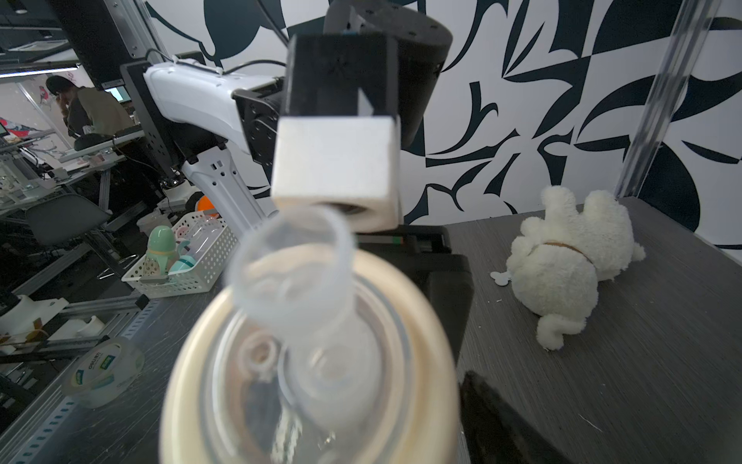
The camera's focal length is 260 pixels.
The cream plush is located 39.8 centimetres from the end effector's fingertips.
